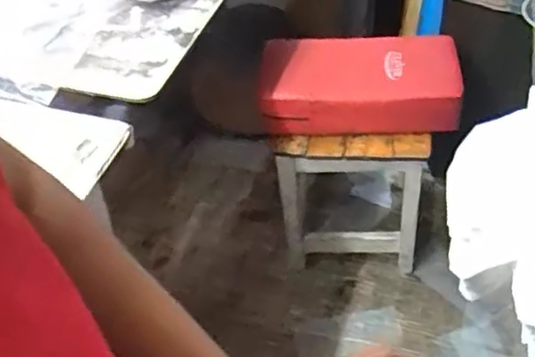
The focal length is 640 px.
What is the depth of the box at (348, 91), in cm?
132.8
